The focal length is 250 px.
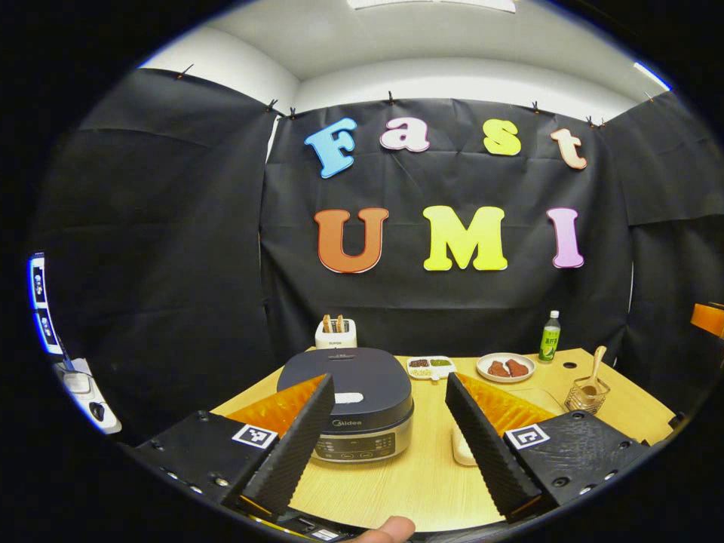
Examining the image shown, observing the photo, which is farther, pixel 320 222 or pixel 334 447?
pixel 320 222

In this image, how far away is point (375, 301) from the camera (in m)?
0.932

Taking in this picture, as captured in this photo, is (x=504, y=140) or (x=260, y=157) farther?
(x=260, y=157)

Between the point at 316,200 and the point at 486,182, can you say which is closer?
the point at 486,182

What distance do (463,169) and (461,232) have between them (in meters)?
0.317

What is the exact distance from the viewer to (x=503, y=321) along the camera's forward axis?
0.790 meters

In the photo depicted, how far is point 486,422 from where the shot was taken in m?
0.076

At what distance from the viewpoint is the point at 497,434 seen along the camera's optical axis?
0.064 metres

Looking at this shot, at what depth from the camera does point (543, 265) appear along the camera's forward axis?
74.5cm

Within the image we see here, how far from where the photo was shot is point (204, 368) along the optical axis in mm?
729

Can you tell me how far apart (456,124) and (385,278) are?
0.870 m

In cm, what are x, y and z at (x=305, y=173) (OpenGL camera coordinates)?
(-28.1, 52.2, -103.9)

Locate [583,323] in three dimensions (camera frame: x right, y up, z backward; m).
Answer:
(0.913, -0.253, -0.663)

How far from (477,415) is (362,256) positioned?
0.887 m

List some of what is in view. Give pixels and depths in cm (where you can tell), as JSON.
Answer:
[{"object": "green bottle", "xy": [550, 336], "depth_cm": 56.4}, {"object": "white button", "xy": [348, 397]}, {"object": "white toaster", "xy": [335, 338], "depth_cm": 65.5}, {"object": "holder", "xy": [582, 398]}, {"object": "small divided dish", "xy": [428, 367], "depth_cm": 67.6}]

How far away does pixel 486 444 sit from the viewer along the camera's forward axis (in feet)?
0.208

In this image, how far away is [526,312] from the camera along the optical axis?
76.7cm

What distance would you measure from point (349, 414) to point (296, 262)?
822mm
